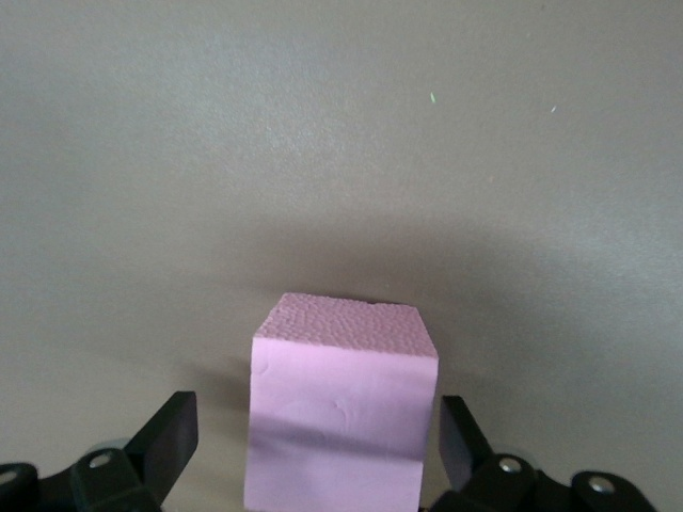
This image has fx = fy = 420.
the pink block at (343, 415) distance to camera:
135 mm
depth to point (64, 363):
197 mm
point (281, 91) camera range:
175 mm
